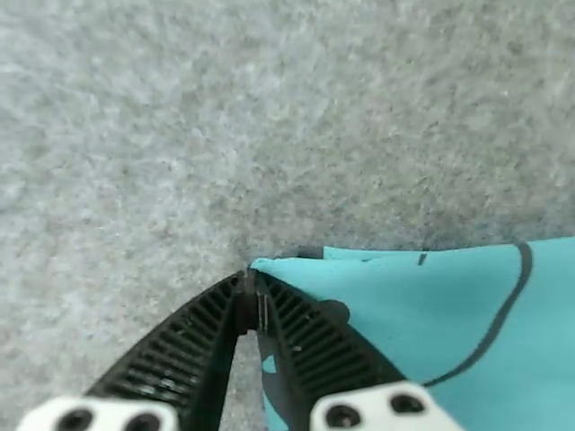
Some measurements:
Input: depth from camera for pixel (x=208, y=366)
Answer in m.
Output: 0.09 meters
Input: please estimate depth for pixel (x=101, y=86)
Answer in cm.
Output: 11 centimeters
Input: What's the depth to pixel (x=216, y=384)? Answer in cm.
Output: 9 centimeters
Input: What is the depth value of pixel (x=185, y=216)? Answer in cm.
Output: 12 centimeters
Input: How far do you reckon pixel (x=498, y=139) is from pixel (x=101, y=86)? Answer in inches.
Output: 4 inches
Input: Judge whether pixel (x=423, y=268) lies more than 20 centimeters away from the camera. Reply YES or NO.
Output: NO
